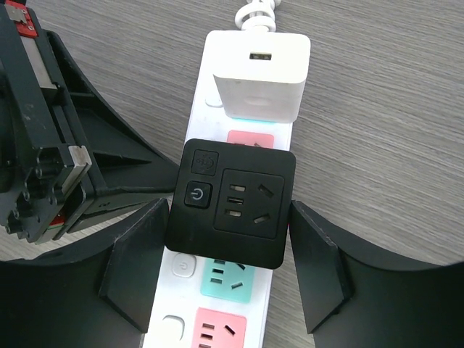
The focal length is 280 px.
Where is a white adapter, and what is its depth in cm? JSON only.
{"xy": [259, 69], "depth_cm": 15.4}
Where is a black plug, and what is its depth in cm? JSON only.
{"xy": [233, 199], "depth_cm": 13.7}
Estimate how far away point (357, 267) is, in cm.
6.8
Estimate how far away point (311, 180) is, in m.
0.225
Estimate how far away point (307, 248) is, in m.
0.112
